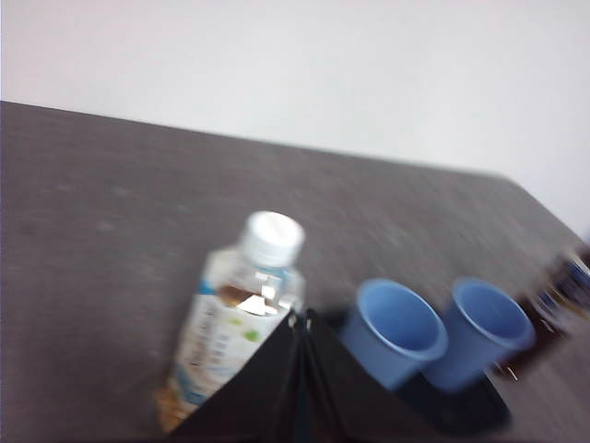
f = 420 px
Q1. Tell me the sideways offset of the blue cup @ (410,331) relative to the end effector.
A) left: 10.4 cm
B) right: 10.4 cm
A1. B) right: 10.4 cm

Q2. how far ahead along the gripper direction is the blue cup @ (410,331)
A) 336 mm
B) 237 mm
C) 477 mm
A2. B) 237 mm

